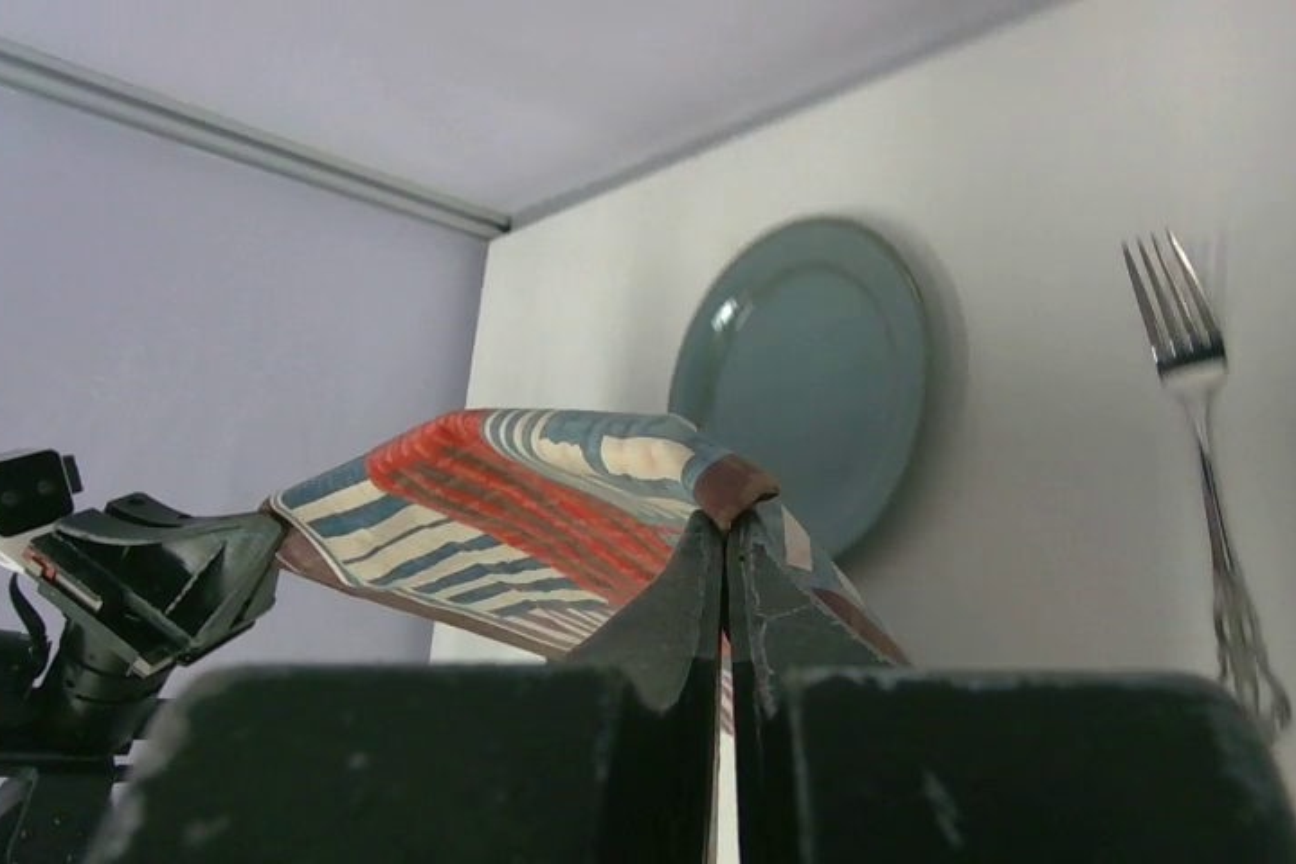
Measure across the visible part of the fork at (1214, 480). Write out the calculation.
Physical span ≈ 20.5 cm
Edge pixels: (1160, 241), (1274, 740)
Apparent span = √((1274 − 1160)² + (740 − 241)²) = 512 px
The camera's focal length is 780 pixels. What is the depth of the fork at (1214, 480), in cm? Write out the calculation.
Depth = focal length × physical span ÷ apparent span = 780 × 20.5 ÷ 512 = 31.2 cm
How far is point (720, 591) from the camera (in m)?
0.102
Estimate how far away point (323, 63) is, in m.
0.594
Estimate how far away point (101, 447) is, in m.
0.694
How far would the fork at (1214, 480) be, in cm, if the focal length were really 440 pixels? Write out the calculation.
Depth = focal length × physical span ÷ apparent span = 440 × 20.5 ÷ 512 = 17.6 cm
